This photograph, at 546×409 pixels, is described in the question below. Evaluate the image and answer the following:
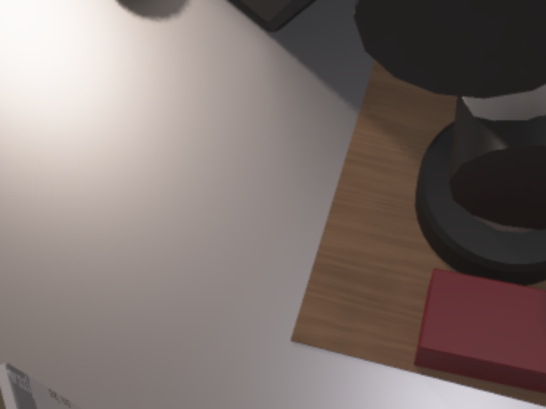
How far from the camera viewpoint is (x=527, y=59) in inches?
12.20

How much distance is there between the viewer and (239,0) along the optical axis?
62.4cm

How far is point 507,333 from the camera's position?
0.449m

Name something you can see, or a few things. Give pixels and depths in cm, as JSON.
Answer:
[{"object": "block", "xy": [534, 339], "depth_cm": 44.6}]

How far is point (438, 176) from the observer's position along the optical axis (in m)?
0.509
